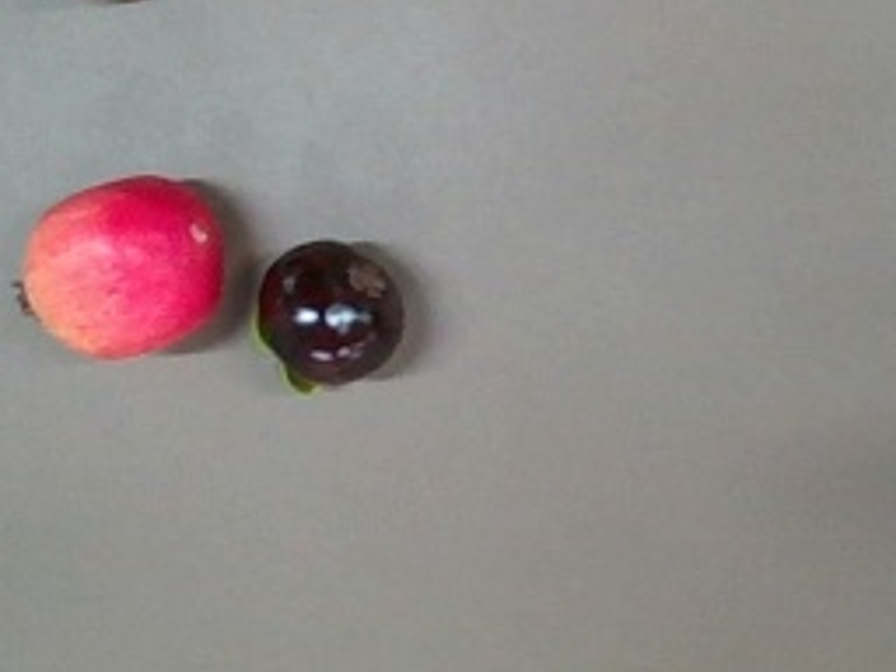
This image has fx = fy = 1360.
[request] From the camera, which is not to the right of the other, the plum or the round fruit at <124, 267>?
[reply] the round fruit
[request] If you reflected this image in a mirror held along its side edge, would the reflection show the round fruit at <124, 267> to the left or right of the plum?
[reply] right
